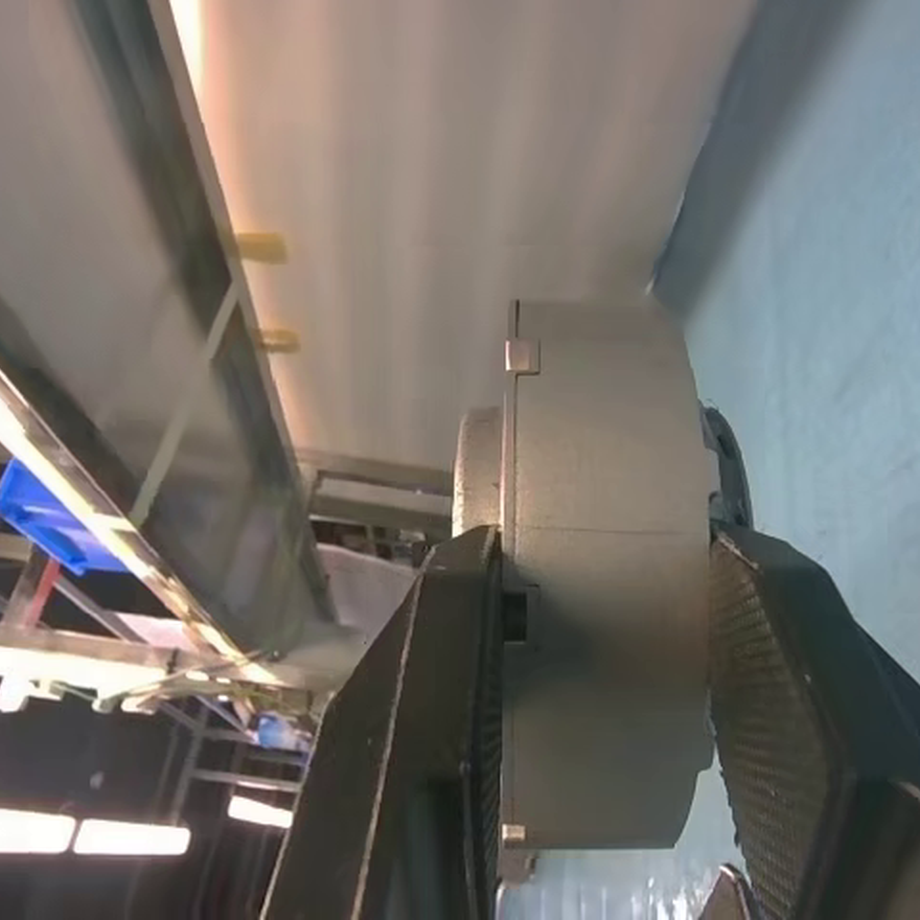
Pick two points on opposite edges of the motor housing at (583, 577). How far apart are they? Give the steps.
Physical span ~ 7.4 cm
Opposite edges: (574, 847), (593, 307)
Apparent span = sqrt((593 - 574)**2 + (847 - 307)**2) = 540 px
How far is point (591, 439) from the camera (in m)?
0.10
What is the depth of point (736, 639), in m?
0.08
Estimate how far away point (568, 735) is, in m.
0.09
